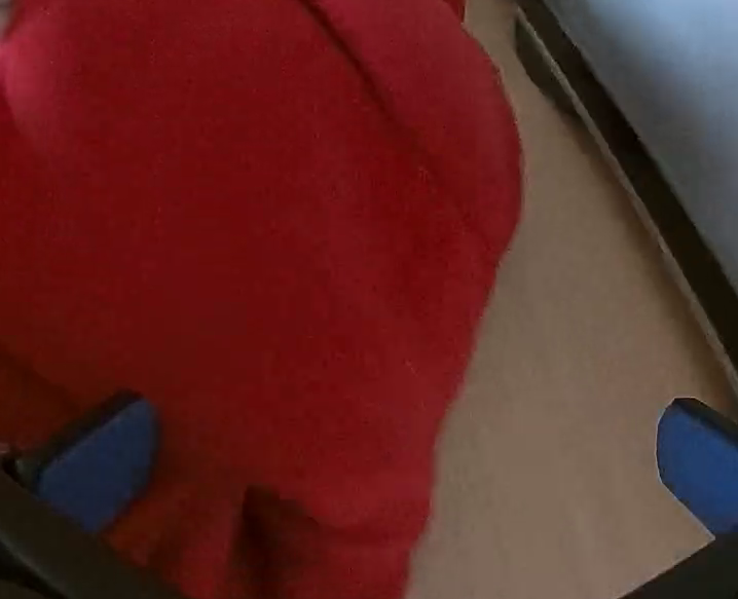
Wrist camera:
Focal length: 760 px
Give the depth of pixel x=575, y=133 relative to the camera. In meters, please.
I'd say 0.357m.
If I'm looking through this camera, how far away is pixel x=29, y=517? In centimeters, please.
Roughly 7.6cm.
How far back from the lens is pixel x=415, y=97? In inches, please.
It's roughly 7.9in from the lens.
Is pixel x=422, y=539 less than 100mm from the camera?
no
